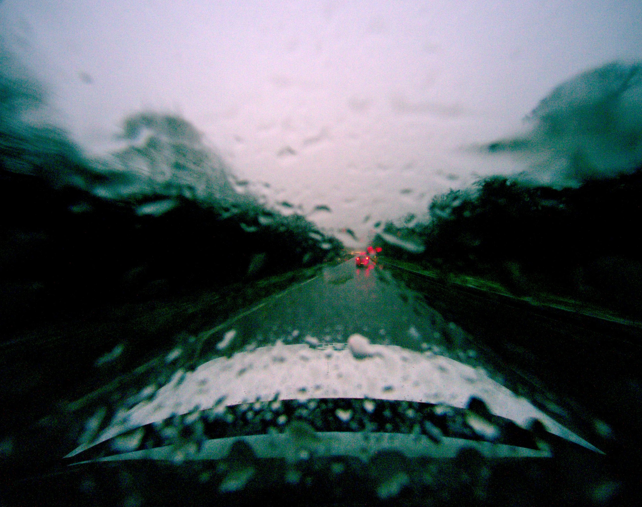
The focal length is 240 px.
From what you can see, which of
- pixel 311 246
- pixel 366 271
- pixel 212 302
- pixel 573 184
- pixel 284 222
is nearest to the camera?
pixel 212 302

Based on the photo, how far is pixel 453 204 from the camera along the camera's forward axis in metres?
28.3

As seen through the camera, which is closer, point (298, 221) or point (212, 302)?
point (212, 302)

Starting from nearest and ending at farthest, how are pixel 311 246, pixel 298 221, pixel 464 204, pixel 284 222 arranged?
pixel 464 204, pixel 284 222, pixel 298 221, pixel 311 246

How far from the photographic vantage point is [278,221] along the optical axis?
94.3 feet

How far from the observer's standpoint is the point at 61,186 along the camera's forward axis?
25.1 feet

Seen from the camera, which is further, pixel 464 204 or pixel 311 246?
pixel 311 246

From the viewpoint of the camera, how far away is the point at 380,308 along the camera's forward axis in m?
7.26

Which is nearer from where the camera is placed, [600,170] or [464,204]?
[600,170]

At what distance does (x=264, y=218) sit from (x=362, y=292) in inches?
704

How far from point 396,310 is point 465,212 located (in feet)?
71.3

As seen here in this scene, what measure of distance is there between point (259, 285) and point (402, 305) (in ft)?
28.6

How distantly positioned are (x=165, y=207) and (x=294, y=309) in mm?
12369

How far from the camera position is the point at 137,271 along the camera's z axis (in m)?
11.4

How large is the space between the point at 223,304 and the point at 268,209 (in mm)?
24754

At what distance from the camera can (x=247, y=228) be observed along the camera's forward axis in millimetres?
21173

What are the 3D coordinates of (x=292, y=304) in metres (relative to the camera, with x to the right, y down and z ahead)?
(-1.07, 1.69, 7.80)

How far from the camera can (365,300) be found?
8.13 m

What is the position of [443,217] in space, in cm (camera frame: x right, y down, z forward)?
(1476, -429, 2996)

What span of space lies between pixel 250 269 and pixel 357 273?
42.3ft

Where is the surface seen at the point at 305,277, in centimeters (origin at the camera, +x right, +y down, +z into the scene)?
(-152, 190, 1844)

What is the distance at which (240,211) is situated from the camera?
20331mm

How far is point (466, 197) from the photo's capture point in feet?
83.7
